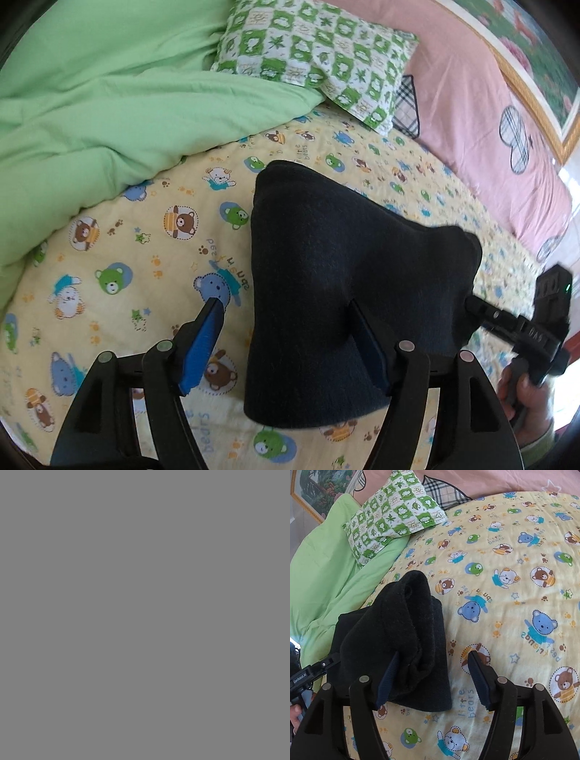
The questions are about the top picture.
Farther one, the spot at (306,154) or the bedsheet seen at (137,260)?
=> the spot at (306,154)
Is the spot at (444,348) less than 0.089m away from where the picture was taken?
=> no
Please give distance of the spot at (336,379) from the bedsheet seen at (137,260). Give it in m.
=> roughly 0.145m
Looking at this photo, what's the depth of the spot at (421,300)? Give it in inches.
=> roughly 4.9in
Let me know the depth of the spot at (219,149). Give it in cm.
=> roughly 23.0cm
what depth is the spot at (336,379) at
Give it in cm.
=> roughly 8.6cm
